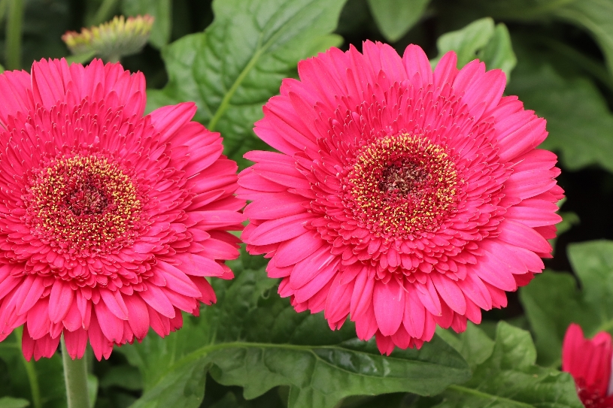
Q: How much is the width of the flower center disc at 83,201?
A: 0.04 m
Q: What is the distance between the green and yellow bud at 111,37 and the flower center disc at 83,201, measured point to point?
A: 0.09 m
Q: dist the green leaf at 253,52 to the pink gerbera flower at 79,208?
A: 0.11 m
